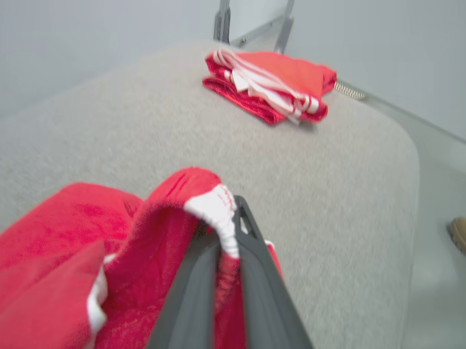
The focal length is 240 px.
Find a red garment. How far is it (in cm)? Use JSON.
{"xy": [274, 84], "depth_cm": 32.9}
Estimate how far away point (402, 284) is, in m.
0.224
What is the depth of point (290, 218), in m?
0.238
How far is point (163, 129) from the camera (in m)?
0.282
